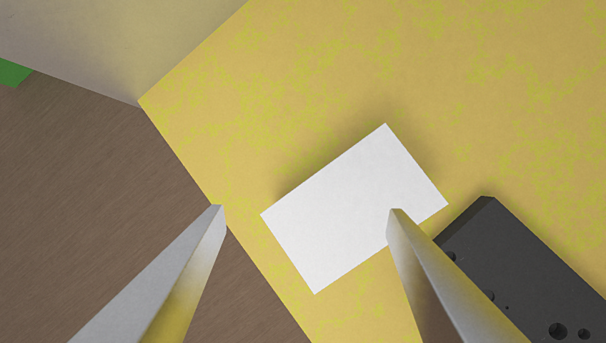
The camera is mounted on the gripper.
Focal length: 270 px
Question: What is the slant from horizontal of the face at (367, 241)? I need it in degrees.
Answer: 0

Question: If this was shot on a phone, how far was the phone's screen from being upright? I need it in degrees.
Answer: 82

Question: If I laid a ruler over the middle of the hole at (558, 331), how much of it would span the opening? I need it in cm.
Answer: 2

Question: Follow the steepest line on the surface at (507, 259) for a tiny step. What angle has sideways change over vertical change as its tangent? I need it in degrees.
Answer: 90

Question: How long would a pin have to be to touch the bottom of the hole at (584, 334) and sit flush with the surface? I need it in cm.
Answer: 1

